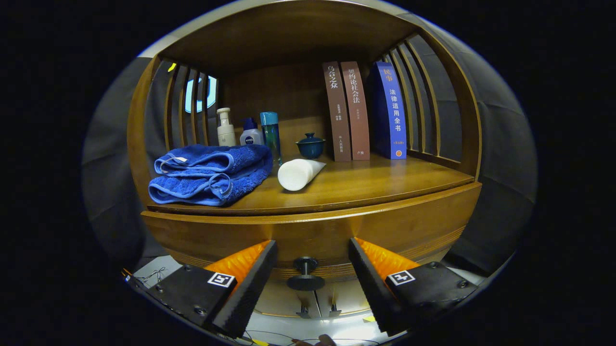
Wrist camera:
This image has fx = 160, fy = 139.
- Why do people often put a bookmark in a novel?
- To remember where they stopped reading.
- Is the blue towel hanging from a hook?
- No, it's folded on the shelf.
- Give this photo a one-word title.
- Shelf
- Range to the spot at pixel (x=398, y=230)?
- About 13.1 cm
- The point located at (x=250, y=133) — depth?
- About 34.8 cm
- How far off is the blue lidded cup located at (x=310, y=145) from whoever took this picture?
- About 35.0 cm
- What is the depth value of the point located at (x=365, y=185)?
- About 18.1 cm
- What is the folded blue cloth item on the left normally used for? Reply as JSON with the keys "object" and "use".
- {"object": "towel", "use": "drying hands, body or surfaces"}
